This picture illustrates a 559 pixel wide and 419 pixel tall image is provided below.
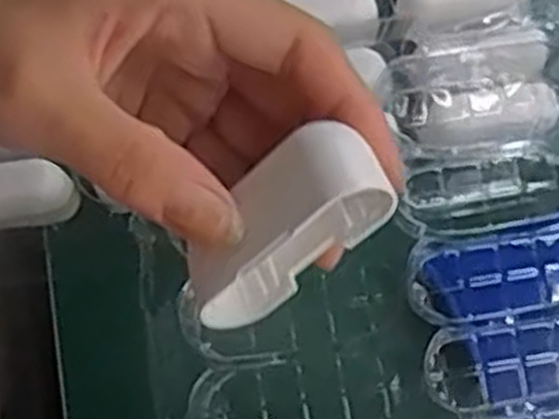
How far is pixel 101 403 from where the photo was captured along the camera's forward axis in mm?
421

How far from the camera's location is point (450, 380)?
30.8 centimetres

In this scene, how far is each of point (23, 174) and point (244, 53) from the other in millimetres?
190

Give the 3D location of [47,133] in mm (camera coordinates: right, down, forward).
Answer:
(-57, -18, 231)

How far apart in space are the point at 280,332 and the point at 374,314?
0.034m

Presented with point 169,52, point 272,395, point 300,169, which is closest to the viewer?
point 300,169

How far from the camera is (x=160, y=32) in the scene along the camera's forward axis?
0.820 ft

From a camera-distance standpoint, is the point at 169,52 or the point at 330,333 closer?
the point at 169,52

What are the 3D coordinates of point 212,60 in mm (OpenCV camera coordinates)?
(-18, -41, 258)

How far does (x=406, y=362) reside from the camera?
31.0cm

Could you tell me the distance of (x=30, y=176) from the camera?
40.6 centimetres

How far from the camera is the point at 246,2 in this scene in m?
0.243

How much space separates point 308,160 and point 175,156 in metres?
0.035

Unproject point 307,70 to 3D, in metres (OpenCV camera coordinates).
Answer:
(0.008, -0.036, 0.242)

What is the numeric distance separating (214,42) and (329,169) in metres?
0.053

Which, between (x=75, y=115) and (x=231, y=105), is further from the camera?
(x=231, y=105)

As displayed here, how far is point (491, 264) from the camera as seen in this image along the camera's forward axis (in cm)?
32.0

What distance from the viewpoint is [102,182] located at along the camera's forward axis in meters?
0.233

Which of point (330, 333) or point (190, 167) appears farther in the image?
point (330, 333)

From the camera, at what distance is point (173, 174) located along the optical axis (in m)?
0.233

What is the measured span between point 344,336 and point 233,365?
1.56 inches

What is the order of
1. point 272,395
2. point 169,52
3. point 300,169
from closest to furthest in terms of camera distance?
point 300,169, point 169,52, point 272,395

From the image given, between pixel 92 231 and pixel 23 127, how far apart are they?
186mm
